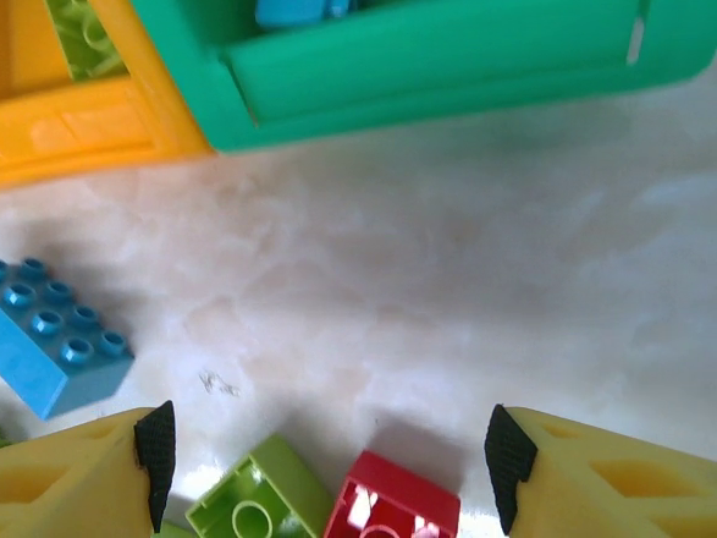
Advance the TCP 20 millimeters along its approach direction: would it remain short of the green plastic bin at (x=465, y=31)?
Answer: Yes.
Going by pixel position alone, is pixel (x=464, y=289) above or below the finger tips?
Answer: Above.
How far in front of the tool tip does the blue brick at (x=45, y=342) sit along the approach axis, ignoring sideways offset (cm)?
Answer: 6.2 centimeters.
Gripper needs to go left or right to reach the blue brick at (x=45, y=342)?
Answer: Left.
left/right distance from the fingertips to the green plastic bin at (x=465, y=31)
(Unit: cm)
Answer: Right 3.1 centimeters.
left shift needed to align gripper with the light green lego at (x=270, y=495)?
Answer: Yes.
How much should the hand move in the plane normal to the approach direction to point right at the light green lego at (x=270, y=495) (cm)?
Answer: Left 1.7 centimeters / down 5.8 centimeters.
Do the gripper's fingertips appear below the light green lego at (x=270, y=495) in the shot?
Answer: No.
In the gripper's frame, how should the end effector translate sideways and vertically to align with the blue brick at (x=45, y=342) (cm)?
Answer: Left 9.5 centimeters / down 2.6 centimeters.
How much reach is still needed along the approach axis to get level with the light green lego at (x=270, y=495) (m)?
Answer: 0.030 meters.
